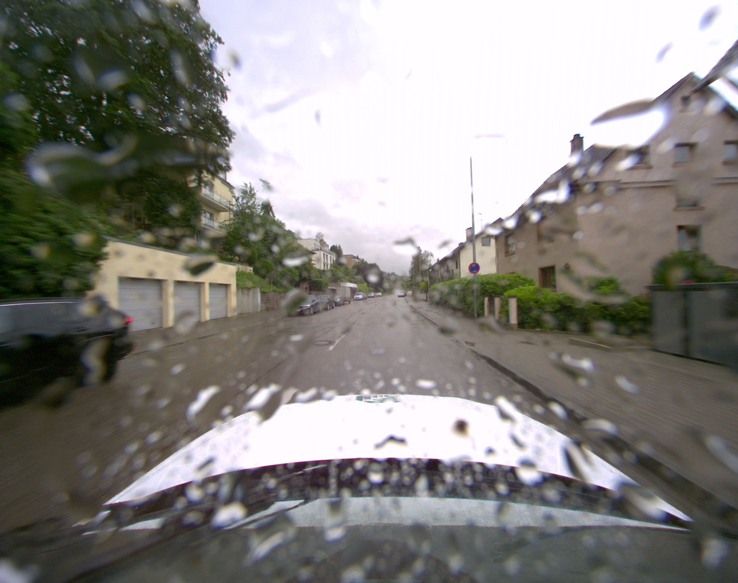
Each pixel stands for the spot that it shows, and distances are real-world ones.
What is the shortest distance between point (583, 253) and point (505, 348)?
32.5ft

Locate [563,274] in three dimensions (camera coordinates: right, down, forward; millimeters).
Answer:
(10016, -803, 14604)

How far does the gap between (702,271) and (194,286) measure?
76.4 feet

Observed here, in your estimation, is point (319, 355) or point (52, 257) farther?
point (52, 257)

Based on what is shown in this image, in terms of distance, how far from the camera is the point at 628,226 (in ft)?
43.0

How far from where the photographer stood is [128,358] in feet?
19.2

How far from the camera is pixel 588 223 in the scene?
13.2 m

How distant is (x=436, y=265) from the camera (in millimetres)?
58854

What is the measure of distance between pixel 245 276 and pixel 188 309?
10.8 metres

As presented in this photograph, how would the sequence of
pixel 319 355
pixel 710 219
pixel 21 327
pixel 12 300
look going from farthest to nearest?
pixel 710 219 > pixel 12 300 > pixel 319 355 > pixel 21 327

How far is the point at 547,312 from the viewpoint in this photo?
10.5m

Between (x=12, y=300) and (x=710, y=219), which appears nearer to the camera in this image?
(x=12, y=300)

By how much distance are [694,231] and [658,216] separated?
2.02m

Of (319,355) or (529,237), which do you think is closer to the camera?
(319,355)

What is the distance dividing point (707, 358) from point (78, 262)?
50.4ft

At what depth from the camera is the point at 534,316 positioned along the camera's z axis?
10601 millimetres

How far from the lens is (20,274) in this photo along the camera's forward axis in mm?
7251

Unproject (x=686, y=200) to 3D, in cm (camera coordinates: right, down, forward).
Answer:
(1483, -419, 1314)

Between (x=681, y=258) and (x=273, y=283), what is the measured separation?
27.7 metres

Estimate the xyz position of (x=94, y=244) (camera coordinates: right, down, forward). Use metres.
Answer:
(-8.57, -1.37, 8.47)

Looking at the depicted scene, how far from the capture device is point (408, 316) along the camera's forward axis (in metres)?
15.9

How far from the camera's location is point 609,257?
13155mm

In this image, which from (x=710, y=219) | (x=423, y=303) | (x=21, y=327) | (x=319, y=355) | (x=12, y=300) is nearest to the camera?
(x=21, y=327)
